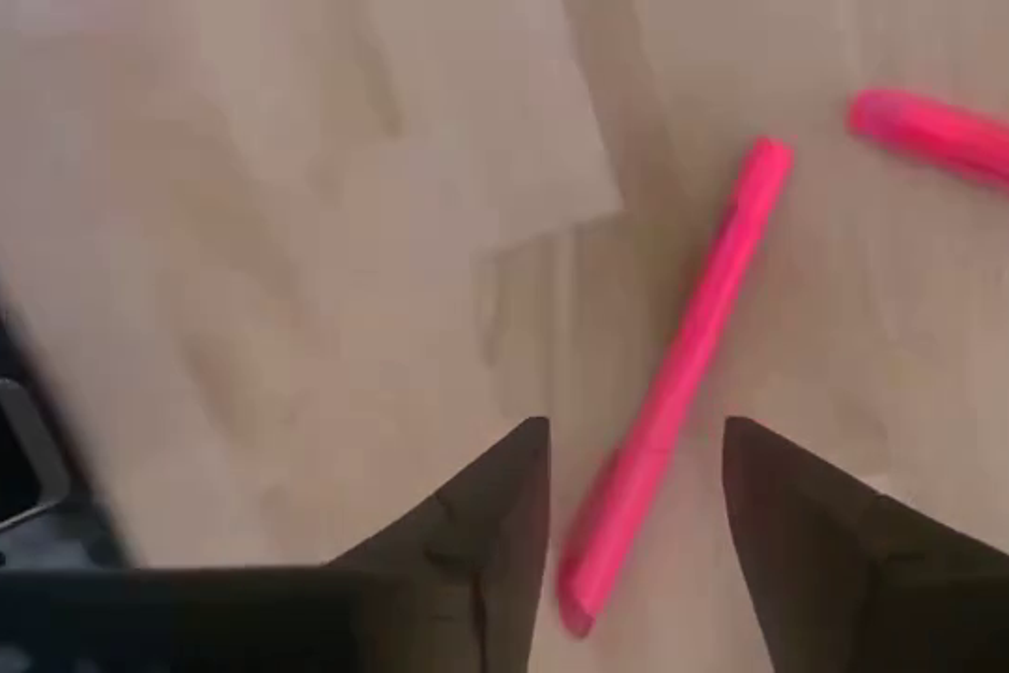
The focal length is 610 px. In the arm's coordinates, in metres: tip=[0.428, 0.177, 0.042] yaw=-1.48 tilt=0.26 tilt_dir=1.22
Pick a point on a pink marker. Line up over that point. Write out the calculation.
Pink marker: pixel (675, 382)
Spot straight below the gripper: (665, 377)
Error right in the picture: about 0.003 m
Error up in the picture: about -0.001 m
Picture right, in the arm's axes = (cos(yaw), sin(yaw)) = (cos(-1.48), sin(-1.48)) = (0.091, -0.996)
Picture up, in the arm's axes = (-sin(yaw), cos(yaw)) = (0.996, 0.091)
Move = error right * picture right + error up * picture up = 0.003 * (0.091, -0.996) + (-0.001) * (0.996, 0.091) = (-0.001, -0.003) m
New position = tip + move = (0.428, 0.177) + (-0.001, -0.003) = (0.427, 0.174) m
Distance to move = sqrt((-0.001)^2 + (-0.003)^2) = 0.003 m
Lined up already (within 0.02 m)? 0.003 < 0.02, so yes
